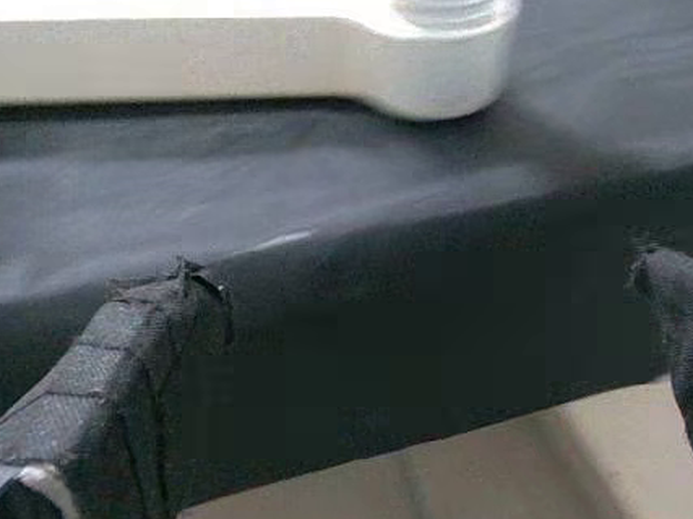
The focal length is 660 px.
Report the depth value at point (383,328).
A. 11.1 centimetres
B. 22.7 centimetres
B.
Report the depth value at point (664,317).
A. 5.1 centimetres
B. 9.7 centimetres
B.
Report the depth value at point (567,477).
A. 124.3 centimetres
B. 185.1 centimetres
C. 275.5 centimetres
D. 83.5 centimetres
D.
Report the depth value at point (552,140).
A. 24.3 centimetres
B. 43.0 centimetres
A.
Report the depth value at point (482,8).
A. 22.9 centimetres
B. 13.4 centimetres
A.
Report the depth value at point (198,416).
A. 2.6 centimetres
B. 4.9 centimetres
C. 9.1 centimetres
C.
